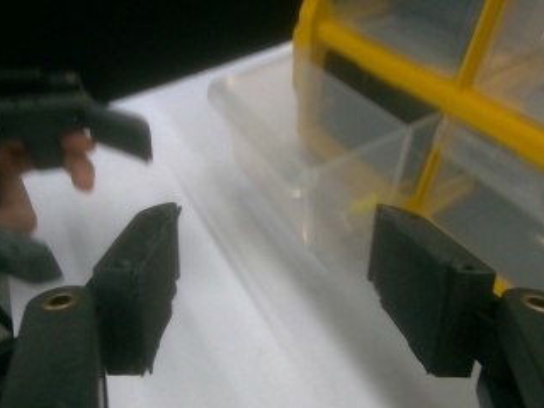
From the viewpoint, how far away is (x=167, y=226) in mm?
82

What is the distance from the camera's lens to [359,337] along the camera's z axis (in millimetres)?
240

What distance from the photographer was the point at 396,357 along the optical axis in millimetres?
232

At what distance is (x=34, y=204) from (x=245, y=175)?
197 millimetres

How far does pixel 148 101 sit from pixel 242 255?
0.846ft

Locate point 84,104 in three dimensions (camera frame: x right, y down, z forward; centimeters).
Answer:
(-10.3, -5.4, 19.3)

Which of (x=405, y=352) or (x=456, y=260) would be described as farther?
(x=405, y=352)

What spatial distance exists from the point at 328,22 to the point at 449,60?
99 mm

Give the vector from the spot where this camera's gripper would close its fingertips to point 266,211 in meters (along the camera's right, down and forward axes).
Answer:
(-0.005, 0.000, 0.199)

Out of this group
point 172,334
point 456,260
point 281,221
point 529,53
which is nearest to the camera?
point 456,260

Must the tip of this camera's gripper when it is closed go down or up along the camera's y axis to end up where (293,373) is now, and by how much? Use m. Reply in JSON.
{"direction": "down", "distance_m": 0.096}

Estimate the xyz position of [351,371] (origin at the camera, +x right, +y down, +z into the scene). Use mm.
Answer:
(47, 101, 226)

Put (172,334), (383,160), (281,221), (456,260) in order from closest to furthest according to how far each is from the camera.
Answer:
1. (456,260)
2. (383,160)
3. (172,334)
4. (281,221)

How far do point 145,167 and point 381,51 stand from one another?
23.3cm

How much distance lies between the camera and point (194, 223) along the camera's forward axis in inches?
12.01

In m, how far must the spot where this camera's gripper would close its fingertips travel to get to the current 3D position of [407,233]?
0.041

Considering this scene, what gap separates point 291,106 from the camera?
31.6 cm

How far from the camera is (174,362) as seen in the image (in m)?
0.228

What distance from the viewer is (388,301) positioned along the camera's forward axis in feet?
0.304

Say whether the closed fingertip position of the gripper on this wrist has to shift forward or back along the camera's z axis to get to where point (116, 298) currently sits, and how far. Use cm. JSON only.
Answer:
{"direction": "back", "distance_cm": 4.8}

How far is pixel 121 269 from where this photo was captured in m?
0.064

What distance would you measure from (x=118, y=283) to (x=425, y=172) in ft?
0.750

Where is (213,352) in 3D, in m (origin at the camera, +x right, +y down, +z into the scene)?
(-0.038, 0.095, 0.233)

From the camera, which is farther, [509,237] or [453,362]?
[509,237]

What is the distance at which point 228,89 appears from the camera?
0.251 meters

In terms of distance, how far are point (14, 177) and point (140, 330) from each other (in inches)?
7.92
